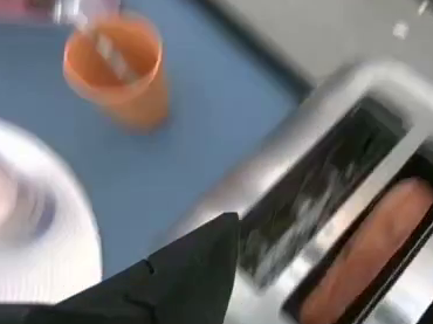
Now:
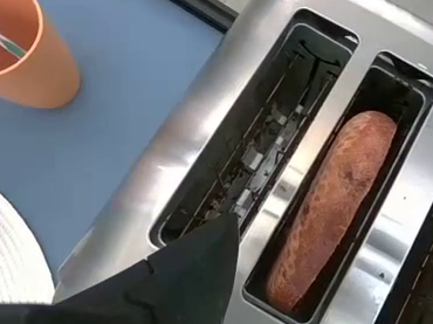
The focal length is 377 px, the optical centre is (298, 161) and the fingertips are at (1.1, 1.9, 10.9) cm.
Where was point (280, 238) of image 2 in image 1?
[318, 274]
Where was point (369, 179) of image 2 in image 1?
[403, 237]
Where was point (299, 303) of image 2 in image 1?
out of view
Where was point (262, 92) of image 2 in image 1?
[322, 156]
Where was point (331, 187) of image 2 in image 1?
[370, 238]
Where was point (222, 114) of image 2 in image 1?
[286, 167]
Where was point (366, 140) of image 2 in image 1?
[407, 206]
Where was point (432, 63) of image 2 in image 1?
out of view
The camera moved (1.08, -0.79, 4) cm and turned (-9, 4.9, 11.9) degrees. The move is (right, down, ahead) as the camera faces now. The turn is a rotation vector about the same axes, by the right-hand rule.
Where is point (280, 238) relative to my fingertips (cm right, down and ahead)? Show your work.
In image 1: (318, 274)
Lens distortion: small
With the camera's turn undone = (318, 274) rotated by (9, -4.9, -11.9) degrees = (302, 209)
Disparity in y = 209 - 238 = -29 px
Pixels from centre = 209 - 161 = 48 px
Depth = (focal length * move down - pixels from centre * move ahead) / disparity = (377 * (-0.79) - 48 * 4) / (-29) = (-297.83 - 192) / (-29) = -489.83 / (-29) = 16.9 cm
Right of the camera = (x - centre x) * depth / focal length = (280 - 298) * 16.9 / 377 = -0.8 cm
Down from the camera = (y - centre y) * depth / focal length = (238 - 161) * 16.9 / 377 = 3.5 cm
Offset = (right, down, depth) - fingertips = (-0.8, 3.5, 16.9) - (1.1, 1.9, 10.9) = (-1.9, 1.6, 6.0) cm
Would closing now pinch that exact spot? no
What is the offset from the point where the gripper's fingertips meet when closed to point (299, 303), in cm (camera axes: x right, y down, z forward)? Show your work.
In image 1: out of view, so can't triangulate
Depth ~ 16.7 cm
Right of the camera = (x - centre x) * depth / focal length = (299 - 298) * 16.7 / 377 = 0.0 cm
Down from the camera = (y - centre y) * depth / focal length = (303 - 161) * 16.7 / 377 = 6.3 cm
Offset = (right, down, depth) - fingertips = (0.0, 6.3, 16.7) - (1.1, 1.9, 10.9) = (-1.1, 4.4, 5.8) cm
Would closing now pinch that exact spot? no
